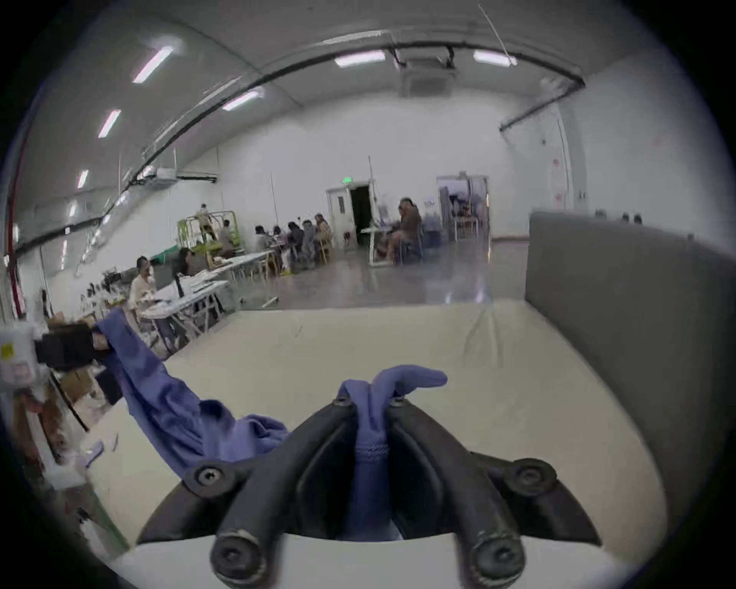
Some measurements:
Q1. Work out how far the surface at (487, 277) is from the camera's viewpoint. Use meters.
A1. 3.11 metres

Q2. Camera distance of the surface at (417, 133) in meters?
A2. 5.35 metres

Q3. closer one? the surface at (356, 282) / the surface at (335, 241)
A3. the surface at (356, 282)

